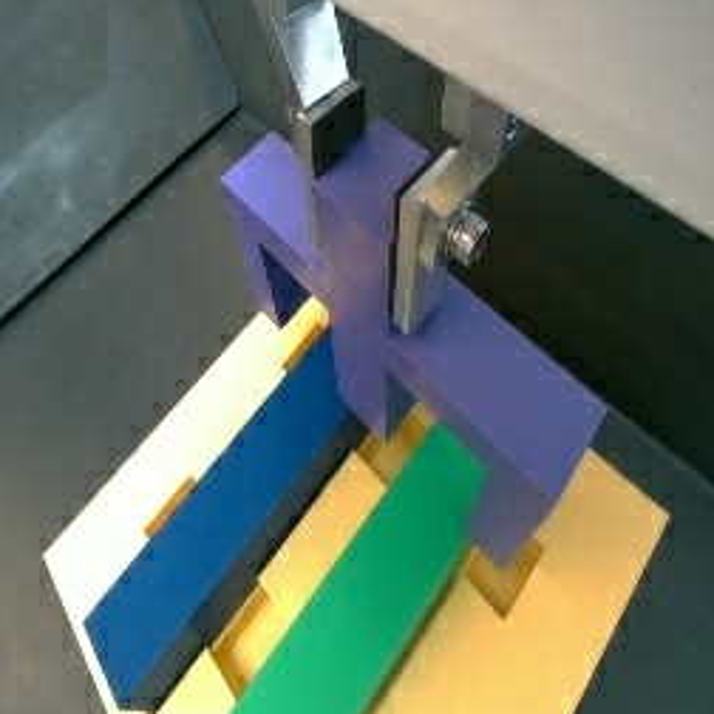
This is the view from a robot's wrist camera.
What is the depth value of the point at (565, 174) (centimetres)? Approximately 24.0 cm.
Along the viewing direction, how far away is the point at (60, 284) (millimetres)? Looks like 405 mm.
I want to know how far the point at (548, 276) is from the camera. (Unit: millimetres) Looks like 278 mm.
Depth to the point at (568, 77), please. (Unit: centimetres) 6.4 cm or so.
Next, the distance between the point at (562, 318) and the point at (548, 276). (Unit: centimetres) Estimated: 2.4 cm.
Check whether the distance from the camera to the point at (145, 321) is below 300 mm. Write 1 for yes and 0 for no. 0
